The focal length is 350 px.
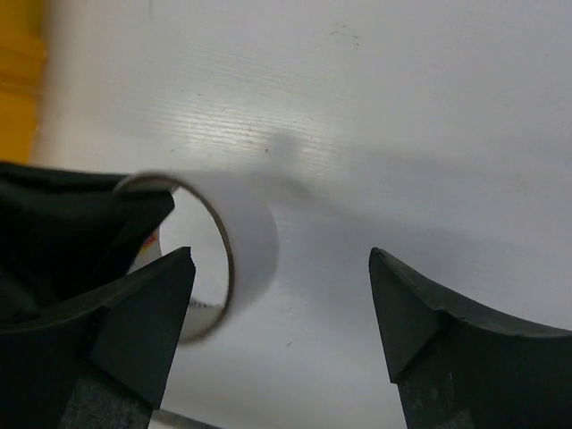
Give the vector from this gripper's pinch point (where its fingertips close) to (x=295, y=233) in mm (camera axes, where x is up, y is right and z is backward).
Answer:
(0, 7, -162)

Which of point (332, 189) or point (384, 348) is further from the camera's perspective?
point (332, 189)

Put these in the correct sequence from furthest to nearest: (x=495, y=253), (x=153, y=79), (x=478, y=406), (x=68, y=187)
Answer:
(x=153, y=79) → (x=495, y=253) → (x=68, y=187) → (x=478, y=406)

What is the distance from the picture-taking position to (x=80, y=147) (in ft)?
1.088

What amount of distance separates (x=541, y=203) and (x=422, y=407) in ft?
0.841

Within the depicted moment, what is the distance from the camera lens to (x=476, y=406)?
66mm

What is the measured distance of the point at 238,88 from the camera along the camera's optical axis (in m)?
0.302

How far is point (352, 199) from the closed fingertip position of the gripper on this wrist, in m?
0.163

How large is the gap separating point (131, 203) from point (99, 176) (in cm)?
2.2

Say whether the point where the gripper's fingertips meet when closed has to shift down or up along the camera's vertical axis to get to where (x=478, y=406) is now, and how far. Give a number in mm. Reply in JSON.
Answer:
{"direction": "down", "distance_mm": 18}

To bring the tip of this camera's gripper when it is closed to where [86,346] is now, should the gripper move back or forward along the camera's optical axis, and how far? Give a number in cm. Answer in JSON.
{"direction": "back", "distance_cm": 7.4}

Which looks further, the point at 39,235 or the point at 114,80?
the point at 114,80

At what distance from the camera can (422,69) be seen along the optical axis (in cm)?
27.8

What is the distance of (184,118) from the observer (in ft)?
1.026

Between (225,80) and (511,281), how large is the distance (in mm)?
295

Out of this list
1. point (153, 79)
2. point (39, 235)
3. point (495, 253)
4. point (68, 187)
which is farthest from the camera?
point (153, 79)

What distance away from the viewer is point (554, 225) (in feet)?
0.911

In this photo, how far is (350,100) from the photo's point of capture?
0.949ft

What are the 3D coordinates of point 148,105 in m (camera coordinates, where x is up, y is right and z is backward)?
(0.097, -0.131, -0.316)

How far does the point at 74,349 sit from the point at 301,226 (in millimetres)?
245

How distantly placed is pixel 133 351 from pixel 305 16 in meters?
0.280

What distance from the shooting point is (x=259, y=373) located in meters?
0.334

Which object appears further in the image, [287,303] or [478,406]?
[287,303]

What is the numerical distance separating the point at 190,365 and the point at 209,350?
0.087 feet

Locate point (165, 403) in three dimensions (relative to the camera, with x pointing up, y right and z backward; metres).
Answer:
(-0.196, -0.131, -0.355)

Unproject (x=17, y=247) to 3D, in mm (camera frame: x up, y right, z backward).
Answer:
(-12, -94, -118)

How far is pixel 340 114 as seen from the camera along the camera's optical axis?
0.292 meters
